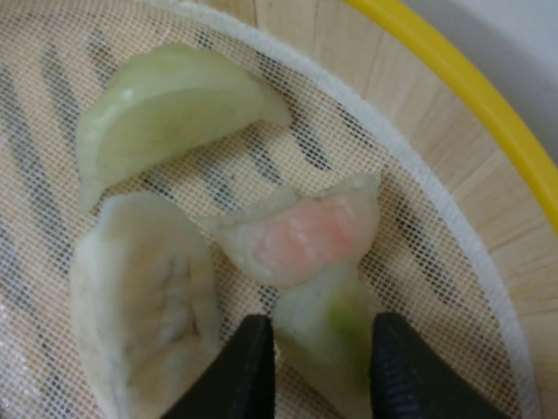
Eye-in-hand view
Q1. How far from the camera would you say the point at (x=342, y=147) is (centimeters)? Format: JSON
A1. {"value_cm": 14.1}

Q2. Please report the distance between the lens and the point at (x=461, y=82). Use centimeters. Format: JSON
A2. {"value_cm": 10.3}

Q3. What is the distance between the camera and the point at (x=111, y=364) (centimeters)? Format: JSON
A3. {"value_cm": 10.7}

Q4. For this image, determine the depth of the point at (x=253, y=227). Use centimeters. Format: JSON
A4. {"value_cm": 12.1}

